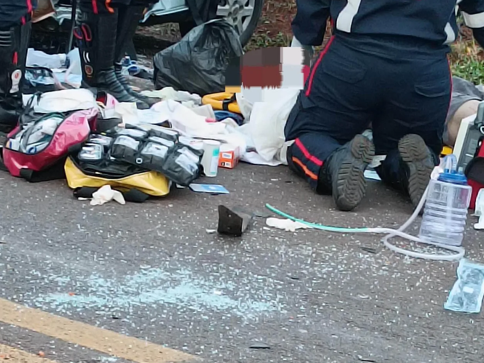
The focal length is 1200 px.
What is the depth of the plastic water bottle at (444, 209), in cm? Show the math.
Edge pixels: (451, 173), (439, 243)
Actual span ≈ 28.9 cm
Span in the image = √((451 - 439)² + (243 - 173)²) = 71 px
Distance = focal length × actual span / span in the image = 1200 × 28.9 / 71 = 488.5 cm
